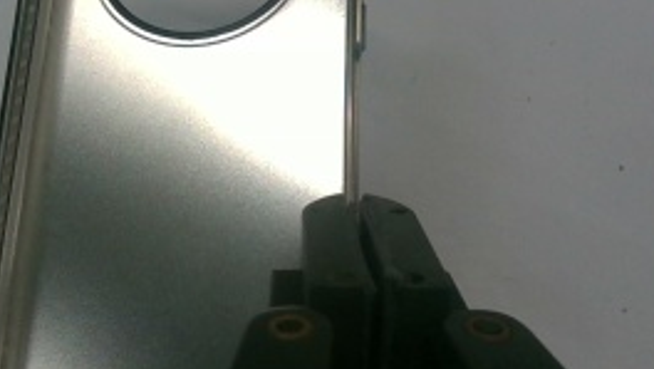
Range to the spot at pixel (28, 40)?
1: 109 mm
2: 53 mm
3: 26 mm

1

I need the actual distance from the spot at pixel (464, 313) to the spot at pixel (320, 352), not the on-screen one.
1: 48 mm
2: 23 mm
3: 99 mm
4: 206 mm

2

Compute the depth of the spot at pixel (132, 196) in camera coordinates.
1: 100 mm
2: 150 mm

1

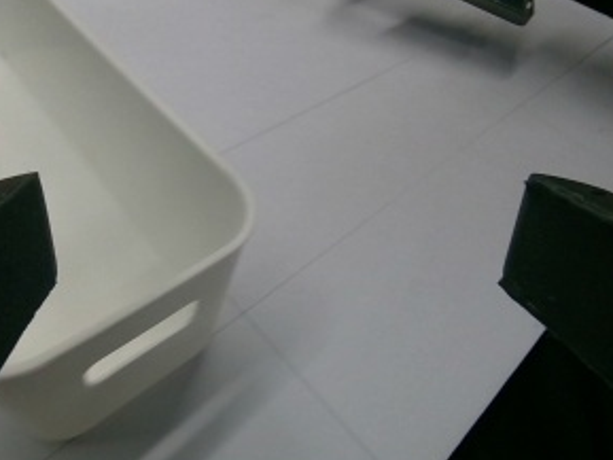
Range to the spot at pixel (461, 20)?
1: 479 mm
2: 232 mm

1

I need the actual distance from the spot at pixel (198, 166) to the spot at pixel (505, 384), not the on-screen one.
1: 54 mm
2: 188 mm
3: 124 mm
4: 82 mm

2

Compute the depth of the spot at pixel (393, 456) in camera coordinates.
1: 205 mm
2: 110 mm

1

